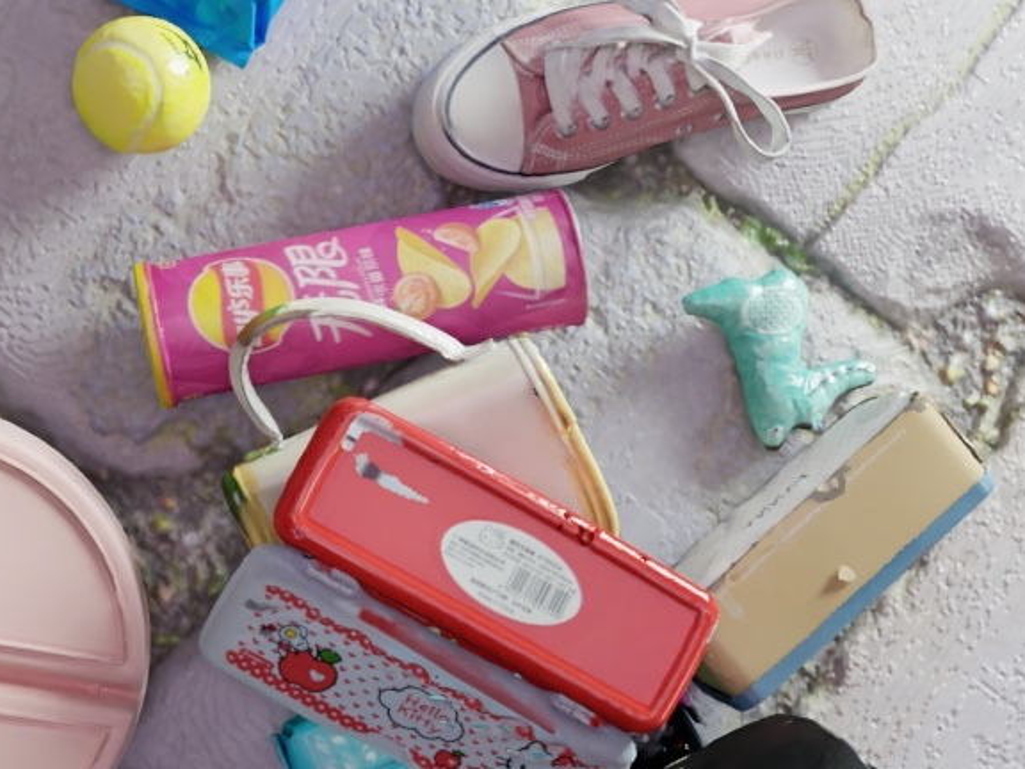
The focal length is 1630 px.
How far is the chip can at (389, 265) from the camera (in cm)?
78.9
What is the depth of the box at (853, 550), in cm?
79.9
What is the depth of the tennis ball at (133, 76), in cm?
78.5
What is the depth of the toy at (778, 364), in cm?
83.1
